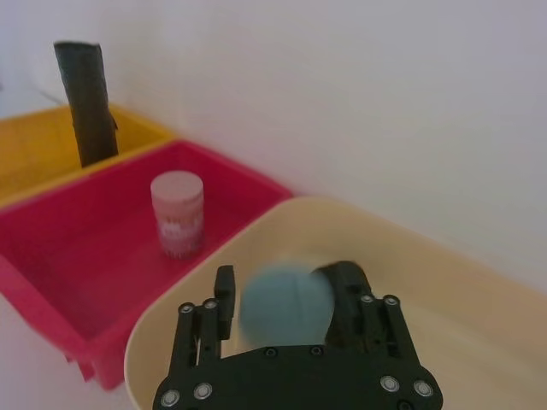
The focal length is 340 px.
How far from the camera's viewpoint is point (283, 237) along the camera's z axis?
0.35 meters

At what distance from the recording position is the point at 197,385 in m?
0.10

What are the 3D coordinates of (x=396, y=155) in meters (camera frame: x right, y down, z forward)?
(0.109, -0.044, 0.301)

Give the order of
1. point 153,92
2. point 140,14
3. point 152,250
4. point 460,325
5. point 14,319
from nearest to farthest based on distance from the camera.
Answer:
point 14,319
point 460,325
point 152,250
point 140,14
point 153,92

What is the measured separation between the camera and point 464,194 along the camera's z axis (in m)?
0.28

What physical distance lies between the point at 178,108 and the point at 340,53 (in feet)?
0.77

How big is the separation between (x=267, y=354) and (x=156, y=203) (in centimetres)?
23.0

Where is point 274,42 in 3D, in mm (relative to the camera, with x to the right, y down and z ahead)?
(0, -156, 320)

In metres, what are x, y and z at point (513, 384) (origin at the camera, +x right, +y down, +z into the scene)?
(0.200, 0.151, 0.280)

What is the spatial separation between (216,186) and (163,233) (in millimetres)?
102

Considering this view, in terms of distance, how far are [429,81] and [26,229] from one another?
0.37 meters

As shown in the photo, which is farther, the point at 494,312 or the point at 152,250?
the point at 152,250

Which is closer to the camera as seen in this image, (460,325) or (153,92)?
(460,325)

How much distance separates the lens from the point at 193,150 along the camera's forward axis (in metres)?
0.41

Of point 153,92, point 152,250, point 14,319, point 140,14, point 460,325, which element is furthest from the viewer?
point 153,92

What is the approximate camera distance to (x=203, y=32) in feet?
1.19

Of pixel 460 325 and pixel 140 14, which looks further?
pixel 140 14

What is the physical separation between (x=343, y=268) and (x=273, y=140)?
0.23 m

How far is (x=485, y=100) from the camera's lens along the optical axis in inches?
9.64

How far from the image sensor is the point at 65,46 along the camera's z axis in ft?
1.14

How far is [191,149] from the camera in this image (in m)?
0.41

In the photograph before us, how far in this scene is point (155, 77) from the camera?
1.435 ft

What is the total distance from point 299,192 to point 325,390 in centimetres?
28.8
